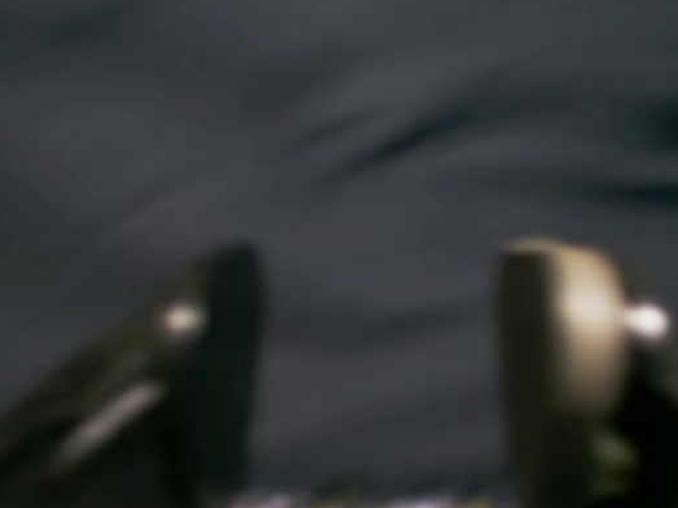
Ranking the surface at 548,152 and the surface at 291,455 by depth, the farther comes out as the surface at 548,152.
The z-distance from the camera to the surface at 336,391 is 17.9 centimeters.
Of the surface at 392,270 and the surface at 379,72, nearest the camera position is the surface at 392,270.
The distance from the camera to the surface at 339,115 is 22.8 centimeters.
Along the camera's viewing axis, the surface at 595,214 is 23.9 centimeters out.
